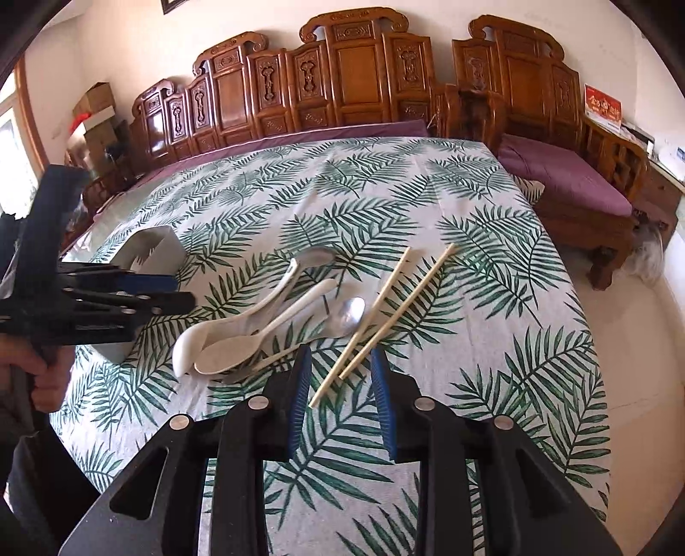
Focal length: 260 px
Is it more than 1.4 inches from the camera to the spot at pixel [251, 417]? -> Yes
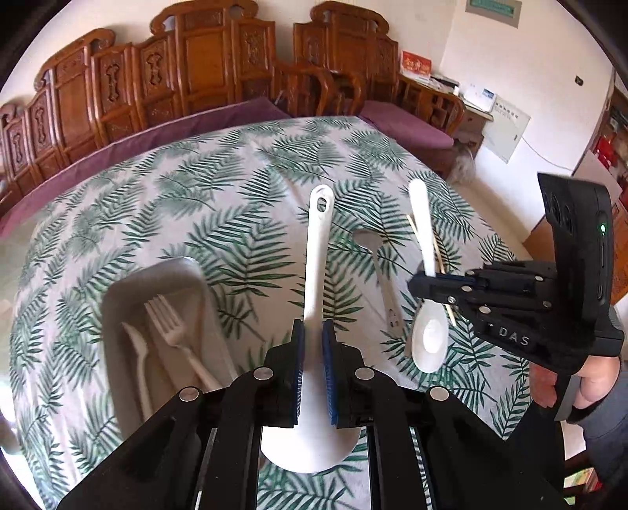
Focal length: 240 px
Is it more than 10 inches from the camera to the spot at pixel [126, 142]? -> Yes
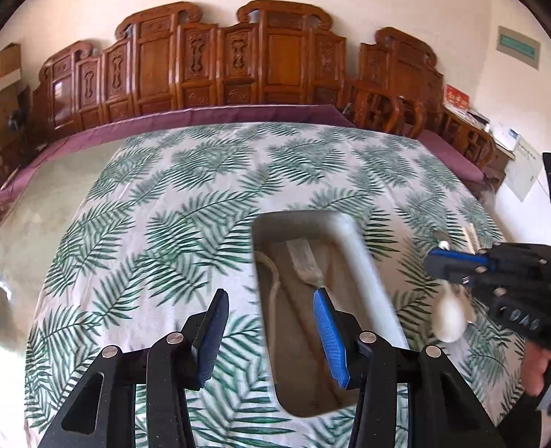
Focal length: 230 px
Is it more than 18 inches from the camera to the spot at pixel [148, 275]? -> No
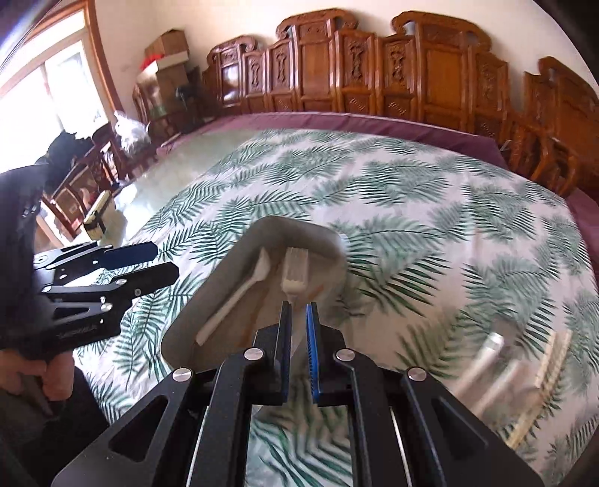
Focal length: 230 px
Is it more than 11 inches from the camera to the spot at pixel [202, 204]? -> Yes
